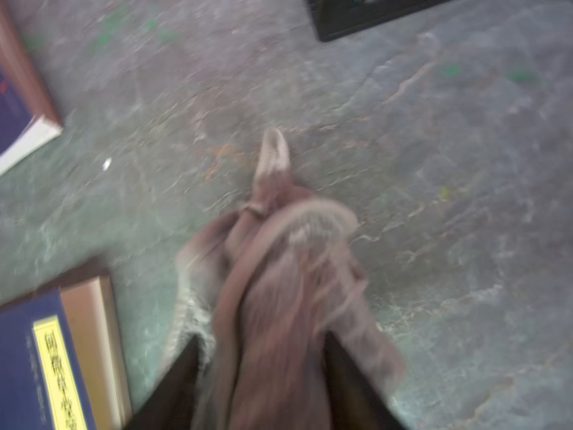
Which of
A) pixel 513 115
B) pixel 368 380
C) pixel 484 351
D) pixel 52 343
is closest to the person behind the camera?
pixel 368 380

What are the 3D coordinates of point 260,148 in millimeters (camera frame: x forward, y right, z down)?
(188, -21, -48)

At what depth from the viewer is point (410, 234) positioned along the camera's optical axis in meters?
0.18

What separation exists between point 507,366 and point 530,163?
0.424ft

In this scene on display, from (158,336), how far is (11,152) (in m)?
0.18

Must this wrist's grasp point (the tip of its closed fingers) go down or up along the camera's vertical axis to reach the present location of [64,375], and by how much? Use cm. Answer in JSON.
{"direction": "down", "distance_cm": 4.6}

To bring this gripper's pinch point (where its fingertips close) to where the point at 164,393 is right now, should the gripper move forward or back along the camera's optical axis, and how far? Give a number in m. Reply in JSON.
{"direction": "back", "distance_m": 0.032}

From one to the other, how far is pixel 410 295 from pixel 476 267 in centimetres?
4.7

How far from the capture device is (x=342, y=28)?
0.637 ft

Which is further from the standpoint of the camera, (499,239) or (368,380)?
(499,239)

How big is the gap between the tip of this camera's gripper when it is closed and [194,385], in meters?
0.03

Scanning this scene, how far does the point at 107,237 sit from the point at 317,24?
0.23 metres

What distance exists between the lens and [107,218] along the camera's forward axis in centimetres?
17.7

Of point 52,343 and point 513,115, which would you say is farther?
point 513,115

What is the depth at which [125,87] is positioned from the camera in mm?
195

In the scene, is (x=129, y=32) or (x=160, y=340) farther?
(x=129, y=32)

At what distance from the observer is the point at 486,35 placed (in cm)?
20.5

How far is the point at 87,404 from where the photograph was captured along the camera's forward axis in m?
0.14

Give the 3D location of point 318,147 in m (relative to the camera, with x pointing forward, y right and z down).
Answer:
(0.189, 0.024, -0.048)

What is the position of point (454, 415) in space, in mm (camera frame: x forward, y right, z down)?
(164, 104, 117)

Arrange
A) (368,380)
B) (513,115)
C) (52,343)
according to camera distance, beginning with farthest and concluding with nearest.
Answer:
(513,115) → (52,343) → (368,380)

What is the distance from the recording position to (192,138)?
0.19 metres

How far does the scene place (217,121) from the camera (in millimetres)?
191

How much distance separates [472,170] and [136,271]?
0.842 ft

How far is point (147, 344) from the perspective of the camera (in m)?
0.17

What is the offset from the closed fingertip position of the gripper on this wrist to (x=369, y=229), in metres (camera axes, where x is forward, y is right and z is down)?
(0.085, 0.068, -0.040)

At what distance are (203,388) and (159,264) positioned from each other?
0.12 m
